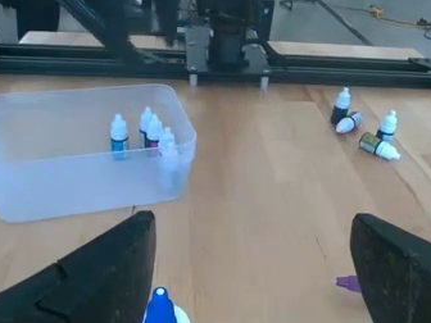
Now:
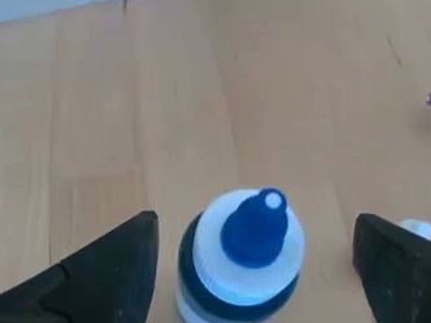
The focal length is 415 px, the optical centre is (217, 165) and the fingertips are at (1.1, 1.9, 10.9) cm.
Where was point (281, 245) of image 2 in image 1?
out of view
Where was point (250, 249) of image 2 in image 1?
out of view
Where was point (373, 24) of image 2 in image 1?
[303, 229]
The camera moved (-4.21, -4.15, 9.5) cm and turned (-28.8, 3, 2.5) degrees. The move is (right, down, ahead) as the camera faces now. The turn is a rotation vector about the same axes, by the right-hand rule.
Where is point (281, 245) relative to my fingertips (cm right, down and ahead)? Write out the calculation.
Match in image 1: out of view, so can't triangulate
Estimated depth: about 9.5 cm
Right of the camera = (x - centre x) * depth / focal length = (281 - 217) * 9.5 / 415 = 1.5 cm
Down from the camera = (y - centre y) * depth / focal length = (245 - 165) * 9.5 / 415 = 1.8 cm
From the fingertips = (right, down, depth) - fingertips = (1.5, 1.8, 9.5) - (1.1, 1.9, 10.9) = (0.4, -0.1, -1.4) cm
Between the fingers? yes
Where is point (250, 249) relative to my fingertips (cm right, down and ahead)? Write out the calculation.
Match in image 1: out of view, so can't triangulate
Estimated depth: about 9.2 cm
Right of the camera = (x - centre x) * depth / focal length = (250 - 217) * 9.2 / 415 = 0.7 cm
Down from the camera = (y - centre y) * depth / focal length = (249 - 165) * 9.2 / 415 = 1.9 cm
From the fingertips = (right, down, depth) - fingertips = (0.7, 1.9, 9.2) - (1.1, 1.9, 10.9) = (-0.4, 0.0, -1.7) cm
Between the fingers? yes
